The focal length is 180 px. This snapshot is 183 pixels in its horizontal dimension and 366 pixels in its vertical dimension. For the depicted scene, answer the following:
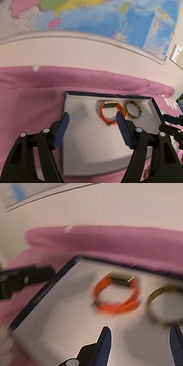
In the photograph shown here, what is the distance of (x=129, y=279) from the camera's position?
9.34 inches

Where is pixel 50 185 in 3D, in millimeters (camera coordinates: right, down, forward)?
(-119, -225, 400)

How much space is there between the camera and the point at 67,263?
1.059 ft

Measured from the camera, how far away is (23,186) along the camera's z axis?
0.486m

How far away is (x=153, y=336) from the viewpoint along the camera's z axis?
0.182 m

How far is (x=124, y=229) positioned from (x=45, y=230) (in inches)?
11.64

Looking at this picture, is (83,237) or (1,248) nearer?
(83,237)

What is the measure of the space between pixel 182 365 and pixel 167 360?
10.0 centimetres

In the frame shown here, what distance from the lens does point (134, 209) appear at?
0.292 m

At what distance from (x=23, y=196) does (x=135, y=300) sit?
1.714ft

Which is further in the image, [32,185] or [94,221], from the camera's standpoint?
[32,185]

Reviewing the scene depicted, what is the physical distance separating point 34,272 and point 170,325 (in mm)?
165

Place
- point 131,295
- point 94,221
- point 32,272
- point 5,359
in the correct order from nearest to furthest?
point 32,272 < point 131,295 < point 5,359 < point 94,221

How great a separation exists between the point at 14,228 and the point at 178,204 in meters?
0.755

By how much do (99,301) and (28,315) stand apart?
0.128 metres

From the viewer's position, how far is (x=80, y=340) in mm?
221

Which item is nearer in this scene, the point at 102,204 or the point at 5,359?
the point at 5,359

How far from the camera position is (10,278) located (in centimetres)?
15.7

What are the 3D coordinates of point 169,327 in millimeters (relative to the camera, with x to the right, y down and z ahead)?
(88, 62, 180)

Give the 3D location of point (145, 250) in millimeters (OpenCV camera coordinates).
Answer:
(95, -43, 300)

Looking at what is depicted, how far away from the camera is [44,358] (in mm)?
221

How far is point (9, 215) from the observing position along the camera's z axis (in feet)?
2.339

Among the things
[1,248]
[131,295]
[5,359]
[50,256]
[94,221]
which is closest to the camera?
[131,295]
